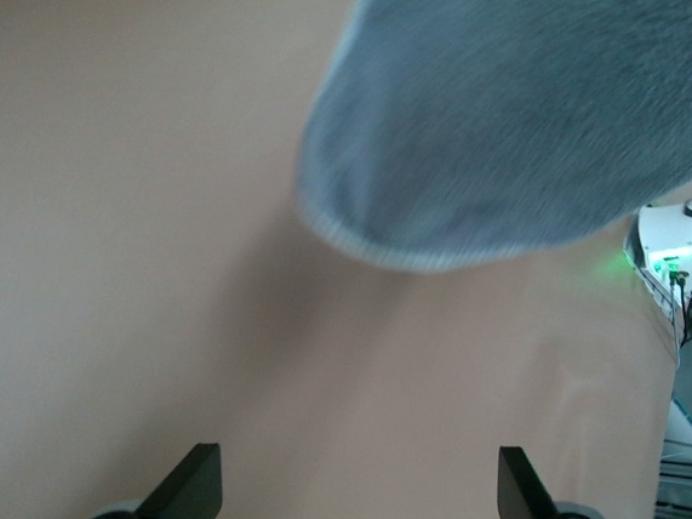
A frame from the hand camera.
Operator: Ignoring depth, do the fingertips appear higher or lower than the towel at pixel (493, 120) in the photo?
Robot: lower
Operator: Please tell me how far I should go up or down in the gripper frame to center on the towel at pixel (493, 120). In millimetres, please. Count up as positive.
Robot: 136
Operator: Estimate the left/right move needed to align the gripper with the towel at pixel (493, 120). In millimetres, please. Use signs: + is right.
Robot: 63
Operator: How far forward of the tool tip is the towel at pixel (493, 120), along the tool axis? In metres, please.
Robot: 0.091
